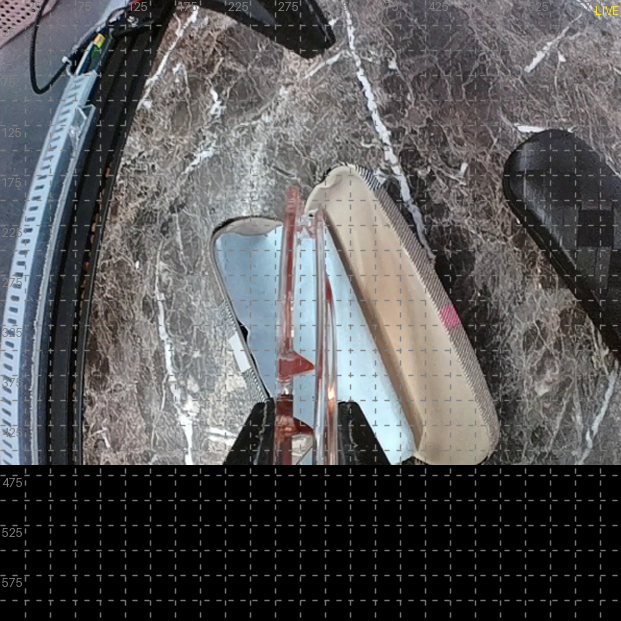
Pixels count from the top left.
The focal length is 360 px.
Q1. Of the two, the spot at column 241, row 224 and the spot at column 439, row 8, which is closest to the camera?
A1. The spot at column 241, row 224.

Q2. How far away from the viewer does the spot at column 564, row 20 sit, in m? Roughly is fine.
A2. About 0.22 m.

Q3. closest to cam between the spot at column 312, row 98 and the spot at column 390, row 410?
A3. The spot at column 390, row 410.

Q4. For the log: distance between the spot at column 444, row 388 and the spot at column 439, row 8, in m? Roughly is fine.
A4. About 0.28 m.

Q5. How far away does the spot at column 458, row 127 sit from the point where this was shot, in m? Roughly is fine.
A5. About 0.21 m.

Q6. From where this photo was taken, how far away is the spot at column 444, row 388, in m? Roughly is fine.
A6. About 0.14 m.

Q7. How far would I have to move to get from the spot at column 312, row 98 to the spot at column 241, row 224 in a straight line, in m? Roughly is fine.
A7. About 0.11 m.

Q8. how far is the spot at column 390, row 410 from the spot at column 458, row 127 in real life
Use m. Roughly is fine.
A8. About 0.17 m.

